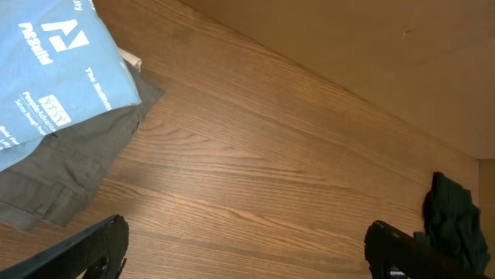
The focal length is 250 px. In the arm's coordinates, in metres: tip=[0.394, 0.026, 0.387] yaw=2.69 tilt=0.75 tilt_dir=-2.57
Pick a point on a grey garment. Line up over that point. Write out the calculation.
Grey garment: pixel (50, 183)
Spot straight below the gripper: (148, 190)
Gap right in the image ≈ -0.130 m
Gap up in the image ≈ 0.013 m
Image right, in the arm's axes = (cos(yaw), sin(yaw)) = (cos(2.69), sin(2.69)) = (-0.900, 0.436)
Image up, in the arm's axes = (-sin(yaw), cos(yaw)) = (-0.436, -0.900)
Move = gap right * image right + gap up * image up = -0.130 * (-0.900, 0.436) + 0.013 * (-0.436, -0.900) = (0.111, -0.068) m
New position = tip + move = (0.394, 0.026) + (0.111, -0.068) = (0.505, -0.042) m
Length of the move = sqrt(0.111^2 + (-0.068)^2) = 0.130 m
Lined up before the move (within 0.02 m)? 0.130 >= 0.02, so no
